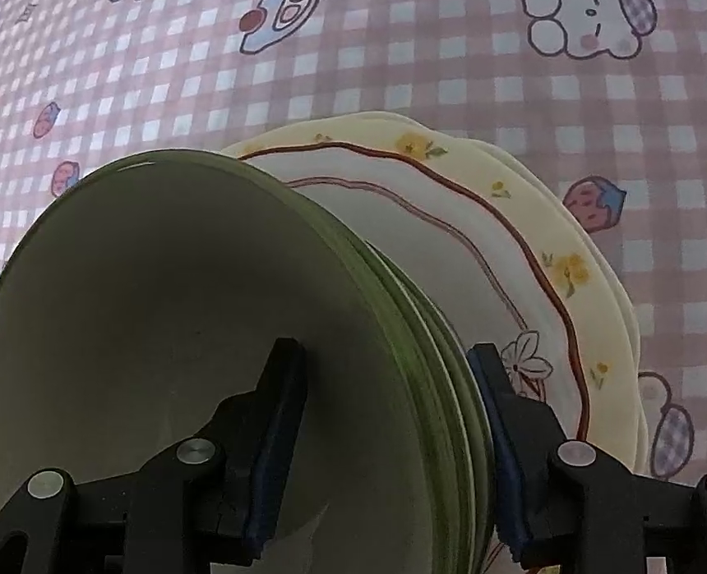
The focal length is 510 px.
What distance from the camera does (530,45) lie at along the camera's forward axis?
0.193 m

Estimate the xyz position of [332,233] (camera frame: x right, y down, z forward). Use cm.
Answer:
(-0.3, -0.9, 8.1)

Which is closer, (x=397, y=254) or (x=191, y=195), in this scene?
(x=191, y=195)

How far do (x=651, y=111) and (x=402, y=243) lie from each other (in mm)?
122

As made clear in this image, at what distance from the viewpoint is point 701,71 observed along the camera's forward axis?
0.164 meters

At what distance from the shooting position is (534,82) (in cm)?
19.1

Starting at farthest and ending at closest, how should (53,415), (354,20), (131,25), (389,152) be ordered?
(131,25) → (354,20) → (389,152) → (53,415)

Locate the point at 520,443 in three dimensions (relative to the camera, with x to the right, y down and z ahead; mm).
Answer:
(29, 28, 82)

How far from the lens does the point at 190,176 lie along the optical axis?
0.304 ft

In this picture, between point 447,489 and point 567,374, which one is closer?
point 447,489

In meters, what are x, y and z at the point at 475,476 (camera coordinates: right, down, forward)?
(0.020, 0.032, 0.078)

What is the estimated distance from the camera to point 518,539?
0.068m

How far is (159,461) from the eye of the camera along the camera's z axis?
7.8 centimetres

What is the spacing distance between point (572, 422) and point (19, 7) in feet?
1.842

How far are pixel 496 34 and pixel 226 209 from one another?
165 millimetres

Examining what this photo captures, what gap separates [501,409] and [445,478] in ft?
0.084

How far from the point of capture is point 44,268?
111mm

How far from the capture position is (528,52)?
0.193 meters

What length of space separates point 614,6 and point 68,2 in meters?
0.411

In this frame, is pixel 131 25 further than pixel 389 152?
Yes

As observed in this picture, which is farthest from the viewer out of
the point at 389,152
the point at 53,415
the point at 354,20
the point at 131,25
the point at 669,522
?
the point at 131,25

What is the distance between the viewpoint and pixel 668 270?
0.537 ft

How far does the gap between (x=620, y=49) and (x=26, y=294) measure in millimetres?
235
